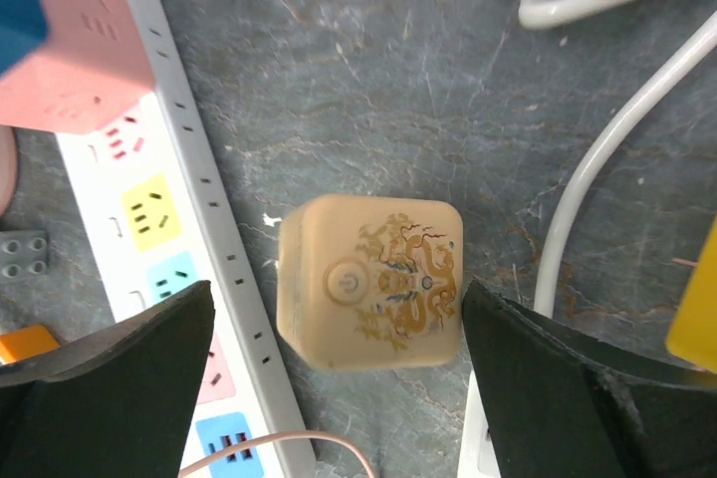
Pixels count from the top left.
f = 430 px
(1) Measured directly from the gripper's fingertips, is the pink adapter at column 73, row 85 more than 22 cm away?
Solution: no
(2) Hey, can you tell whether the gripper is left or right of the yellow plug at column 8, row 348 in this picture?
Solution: right
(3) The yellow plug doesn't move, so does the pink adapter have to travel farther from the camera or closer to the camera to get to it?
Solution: farther
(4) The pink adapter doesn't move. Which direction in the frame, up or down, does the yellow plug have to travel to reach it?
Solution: up
